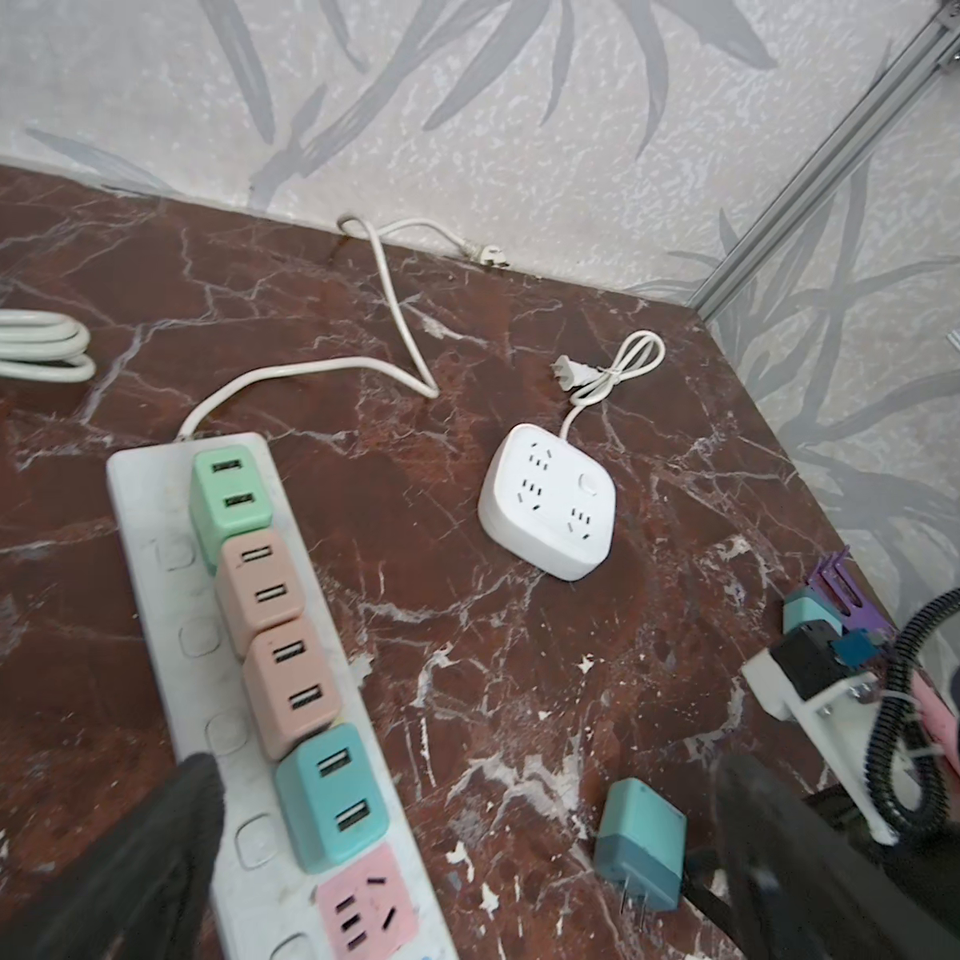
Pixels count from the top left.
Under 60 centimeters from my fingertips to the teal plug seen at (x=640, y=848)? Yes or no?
Yes.
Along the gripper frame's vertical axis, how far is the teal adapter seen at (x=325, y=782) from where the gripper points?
Move the gripper 3.7 inches down.
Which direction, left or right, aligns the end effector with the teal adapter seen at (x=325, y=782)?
Hmm, left.
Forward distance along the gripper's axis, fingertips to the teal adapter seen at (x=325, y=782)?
Close to 2.7 inches.
